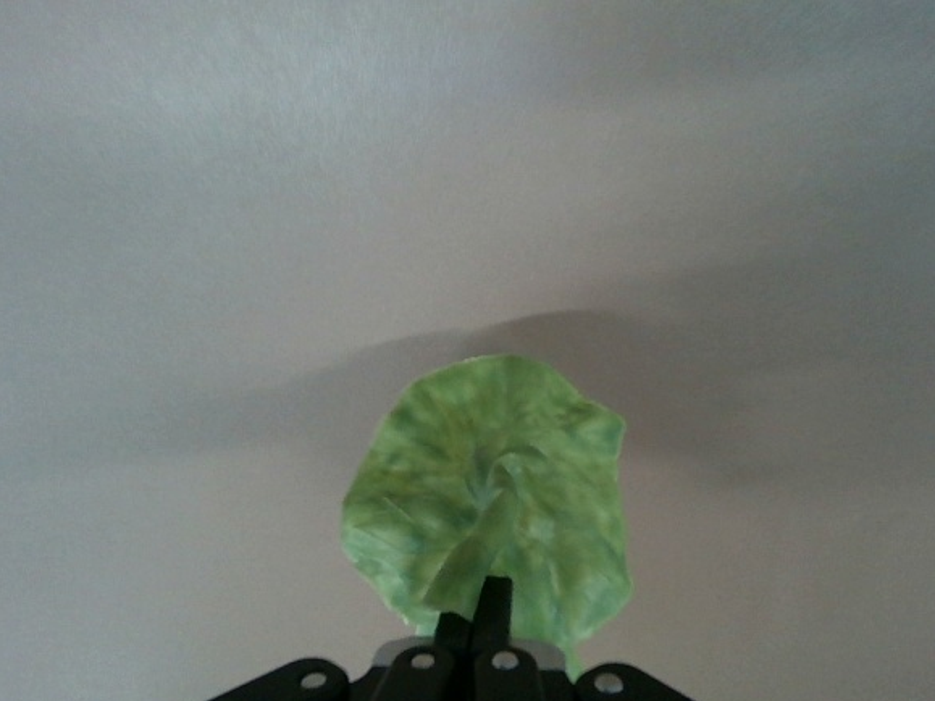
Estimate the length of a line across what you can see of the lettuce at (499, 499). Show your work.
True size ≈ 8.0 cm
Edge pixels: (354, 478), (622, 517)
Size in the image = √((622 − 354)² + (517 − 478)²) = 271 px
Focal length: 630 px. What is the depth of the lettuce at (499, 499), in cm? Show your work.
Distance from the camera = focal length × true size / size in the image = 630 × 8.0 / 271 = 18.6 cm
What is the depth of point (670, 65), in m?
0.22
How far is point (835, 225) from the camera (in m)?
0.25
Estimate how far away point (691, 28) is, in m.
0.22
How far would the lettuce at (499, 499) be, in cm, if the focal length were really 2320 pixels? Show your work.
Distance from the camera = focal length × true size / size in the image = 2320 × 8.0 / 271 = 68.5 cm
